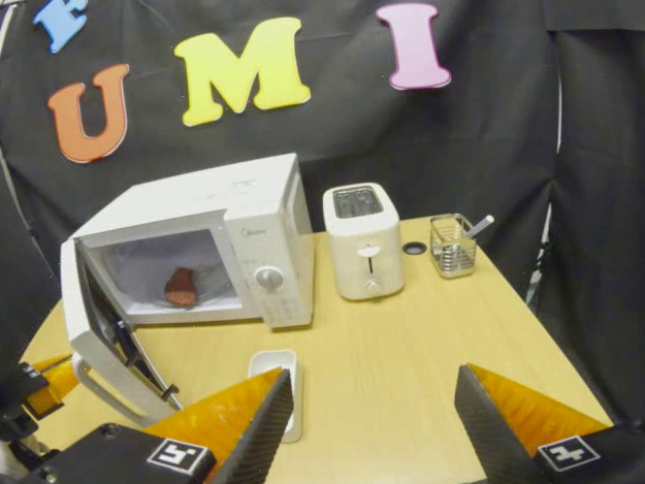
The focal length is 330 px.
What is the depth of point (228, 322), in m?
0.56
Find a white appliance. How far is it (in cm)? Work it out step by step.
Position in the image: (363, 249)
Edge pixels: (330, 246), (400, 235)
Size in pixels = √((400 - 330)² + (246 - 235)²) = 71 px
True size ≈ 11.5 cm
Distance = focal length × true size / size in pixels = 330 × 11.5 / 71 = 53.5 cm
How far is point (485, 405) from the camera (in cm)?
10.1
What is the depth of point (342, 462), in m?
0.31
